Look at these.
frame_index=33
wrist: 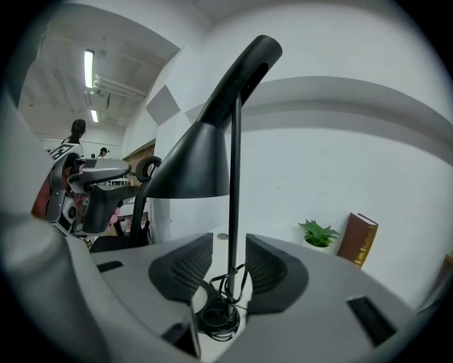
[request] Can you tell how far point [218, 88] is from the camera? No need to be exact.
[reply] 105 millimetres
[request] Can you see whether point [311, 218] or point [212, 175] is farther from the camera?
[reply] point [311, 218]
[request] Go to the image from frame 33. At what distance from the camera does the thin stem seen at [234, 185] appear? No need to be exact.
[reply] 113 millimetres
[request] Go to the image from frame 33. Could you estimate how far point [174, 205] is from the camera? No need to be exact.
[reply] 644 millimetres
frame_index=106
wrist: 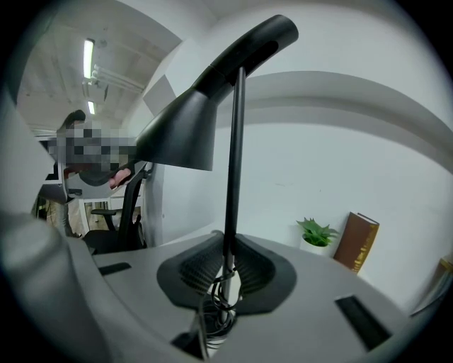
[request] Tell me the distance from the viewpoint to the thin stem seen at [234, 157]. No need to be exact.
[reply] 98 millimetres
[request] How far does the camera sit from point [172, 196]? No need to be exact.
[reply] 632 millimetres
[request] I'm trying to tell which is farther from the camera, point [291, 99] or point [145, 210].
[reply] point [145, 210]
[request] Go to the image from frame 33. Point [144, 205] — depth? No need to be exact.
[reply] 731 millimetres
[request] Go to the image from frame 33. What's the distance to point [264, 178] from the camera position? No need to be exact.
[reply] 494 millimetres
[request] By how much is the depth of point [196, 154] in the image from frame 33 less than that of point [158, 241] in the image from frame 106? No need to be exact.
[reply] 514 millimetres
